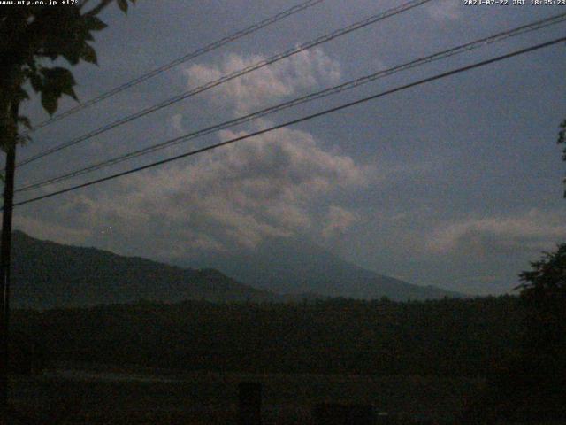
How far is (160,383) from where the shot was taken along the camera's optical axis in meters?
29.4

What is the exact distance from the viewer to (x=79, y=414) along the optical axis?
17.1m

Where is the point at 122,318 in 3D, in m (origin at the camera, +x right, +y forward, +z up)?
(-14.37, 60.47, -9.46)

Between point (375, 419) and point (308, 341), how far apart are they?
39.1m

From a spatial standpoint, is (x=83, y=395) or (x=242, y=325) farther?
(x=242, y=325)

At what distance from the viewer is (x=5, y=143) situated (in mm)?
7805

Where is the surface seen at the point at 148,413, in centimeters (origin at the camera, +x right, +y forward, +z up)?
(-351, 1756, -523)

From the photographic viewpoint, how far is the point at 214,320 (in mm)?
55469

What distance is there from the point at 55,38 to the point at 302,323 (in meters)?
46.9

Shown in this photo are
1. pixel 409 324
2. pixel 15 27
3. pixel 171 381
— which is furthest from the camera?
pixel 409 324

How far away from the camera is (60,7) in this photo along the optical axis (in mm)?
5875

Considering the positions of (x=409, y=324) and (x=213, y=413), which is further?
(x=409, y=324)

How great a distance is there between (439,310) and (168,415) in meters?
36.7

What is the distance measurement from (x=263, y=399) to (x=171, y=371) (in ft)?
52.4

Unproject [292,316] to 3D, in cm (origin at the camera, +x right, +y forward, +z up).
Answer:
(73, 5338, -821)

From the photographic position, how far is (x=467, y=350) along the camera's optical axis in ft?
142

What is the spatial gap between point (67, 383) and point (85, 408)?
9.84m

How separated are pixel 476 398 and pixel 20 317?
190 feet

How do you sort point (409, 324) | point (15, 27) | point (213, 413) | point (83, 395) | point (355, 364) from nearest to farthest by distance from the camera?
point (15, 27)
point (213, 413)
point (83, 395)
point (355, 364)
point (409, 324)

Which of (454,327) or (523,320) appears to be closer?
(523,320)

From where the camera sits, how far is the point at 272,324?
171ft

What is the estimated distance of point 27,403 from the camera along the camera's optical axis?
20.0 m

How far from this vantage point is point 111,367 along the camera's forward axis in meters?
42.2
